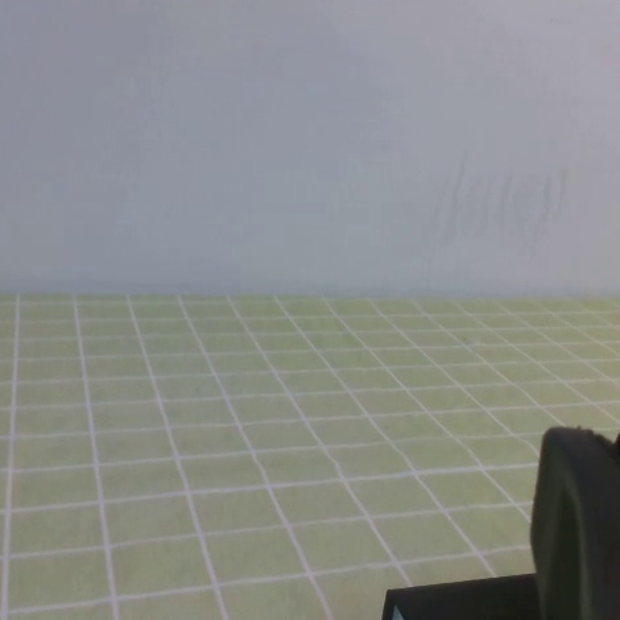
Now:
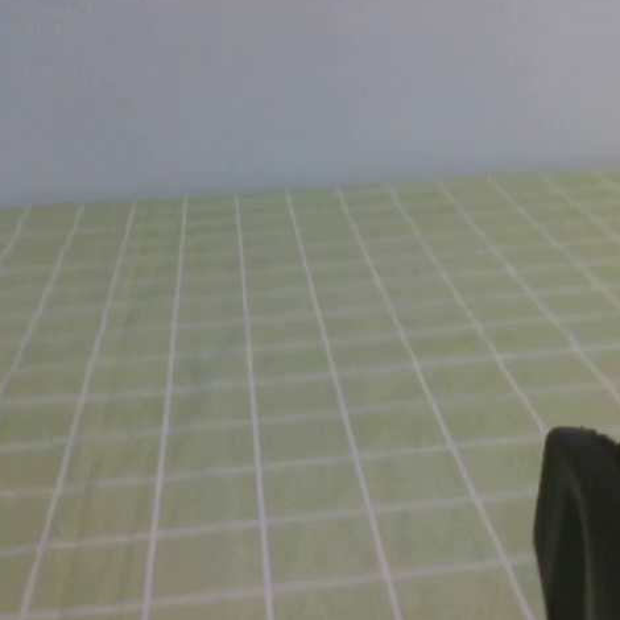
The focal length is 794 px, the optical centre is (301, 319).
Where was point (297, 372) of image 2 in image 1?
[61, 500]
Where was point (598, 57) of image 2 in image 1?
[376, 199]
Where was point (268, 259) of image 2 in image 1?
[44, 369]
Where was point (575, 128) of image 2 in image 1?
[355, 260]
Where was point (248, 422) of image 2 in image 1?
out of view
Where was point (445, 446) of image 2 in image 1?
[208, 585]
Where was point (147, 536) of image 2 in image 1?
out of view
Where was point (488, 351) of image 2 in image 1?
[260, 480]
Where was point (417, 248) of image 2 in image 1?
[201, 366]
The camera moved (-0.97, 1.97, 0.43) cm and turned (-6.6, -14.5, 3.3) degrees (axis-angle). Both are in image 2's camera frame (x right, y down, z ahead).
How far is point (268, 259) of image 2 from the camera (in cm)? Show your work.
In image 1: (44, 369)
Lens distortion: small
Corrected for the turn = (44, 369) rotated by (6.6, 14.5, -3.3) degrees = (254, 285)
Parallax in y = 285 - 259 = 26 px
Pixels from centre = 285 - 319 = -34 px
Depth = (focal length * move down - pixels from centre * move ahead) / parallax = (794 * 1.97 - (-34) * 0.43) / 26 = (1564.18 - (-14.62)) / 26 = 1578.8 / 26 = 60.7 cm
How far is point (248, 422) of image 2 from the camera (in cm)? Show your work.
In image 1: out of view, so can't triangulate
Estimated depth: about 41.4 cm
